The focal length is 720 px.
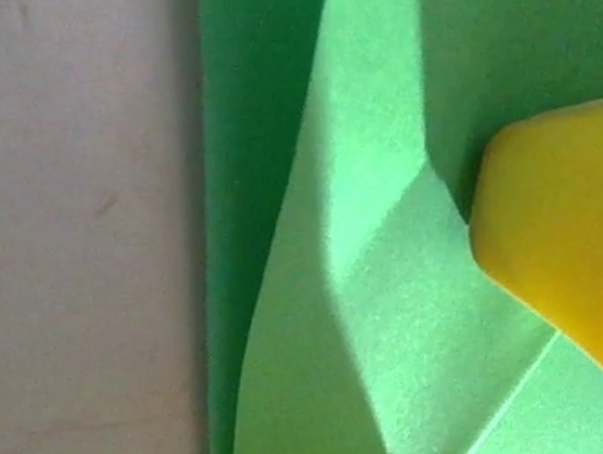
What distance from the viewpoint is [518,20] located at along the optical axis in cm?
7.0

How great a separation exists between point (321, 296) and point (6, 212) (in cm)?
2.8

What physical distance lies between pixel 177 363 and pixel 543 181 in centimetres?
3.7

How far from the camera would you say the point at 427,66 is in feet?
0.216

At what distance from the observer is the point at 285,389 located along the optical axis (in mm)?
70

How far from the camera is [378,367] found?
2.96 inches

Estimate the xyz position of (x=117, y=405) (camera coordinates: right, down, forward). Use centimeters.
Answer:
(-1.5, 1.5, 6.2)

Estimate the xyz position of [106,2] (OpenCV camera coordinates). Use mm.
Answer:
(-13, -15, 52)

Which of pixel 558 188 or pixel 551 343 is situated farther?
pixel 551 343

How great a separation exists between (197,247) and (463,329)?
35mm

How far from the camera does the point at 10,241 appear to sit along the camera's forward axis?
54mm

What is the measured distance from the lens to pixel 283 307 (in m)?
0.066

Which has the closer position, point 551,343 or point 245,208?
point 245,208

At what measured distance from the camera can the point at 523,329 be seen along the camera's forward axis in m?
0.087

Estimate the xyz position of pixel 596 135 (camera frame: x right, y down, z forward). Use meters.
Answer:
(0.026, -0.008, 0.061)

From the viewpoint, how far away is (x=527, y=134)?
6.7 centimetres

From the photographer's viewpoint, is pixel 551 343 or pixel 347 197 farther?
pixel 551 343

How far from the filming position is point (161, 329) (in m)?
0.062

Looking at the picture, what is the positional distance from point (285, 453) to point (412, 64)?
0.040 m

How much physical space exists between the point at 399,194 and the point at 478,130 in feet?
0.036

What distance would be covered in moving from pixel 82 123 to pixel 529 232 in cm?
4.0
